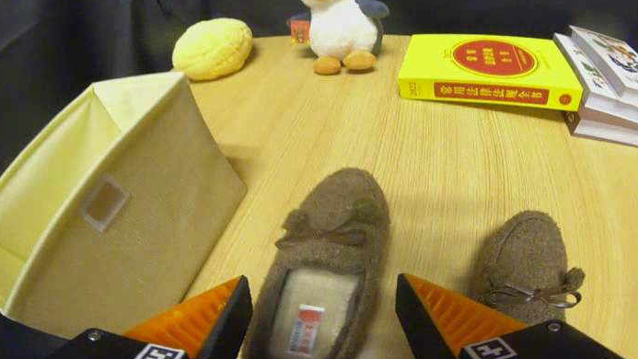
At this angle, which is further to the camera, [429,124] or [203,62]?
[203,62]

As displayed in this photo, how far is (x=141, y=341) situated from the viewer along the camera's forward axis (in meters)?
0.071

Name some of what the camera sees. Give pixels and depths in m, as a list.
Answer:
- yellow round plush (211,47): 0.484 m
- wooden table (461,157): 0.324 m
- penguin plush (339,19): 0.422 m
- yellow book (488,71): 0.337 m
- cream fabric storage box (110,214): 0.175 m

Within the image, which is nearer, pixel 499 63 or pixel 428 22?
pixel 499 63

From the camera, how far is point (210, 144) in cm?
27.1

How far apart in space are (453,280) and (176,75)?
0.316 metres

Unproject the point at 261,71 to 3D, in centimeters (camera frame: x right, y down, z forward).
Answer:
(-11.3, -23.9, 54.3)

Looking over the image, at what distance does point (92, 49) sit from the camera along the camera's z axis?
0.705 metres

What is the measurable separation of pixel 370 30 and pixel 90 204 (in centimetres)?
47.0

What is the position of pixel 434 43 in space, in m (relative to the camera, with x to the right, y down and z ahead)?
(0.190, -0.253, 0.424)

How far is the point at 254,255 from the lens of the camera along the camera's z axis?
294mm

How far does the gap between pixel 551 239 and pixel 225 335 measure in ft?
0.756

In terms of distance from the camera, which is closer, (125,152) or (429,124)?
(125,152)

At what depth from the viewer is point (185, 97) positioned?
22.8cm

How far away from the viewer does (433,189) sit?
1.007ft

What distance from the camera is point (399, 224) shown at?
0.953 feet

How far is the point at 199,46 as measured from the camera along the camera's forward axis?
0.478 metres

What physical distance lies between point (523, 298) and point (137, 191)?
287 millimetres
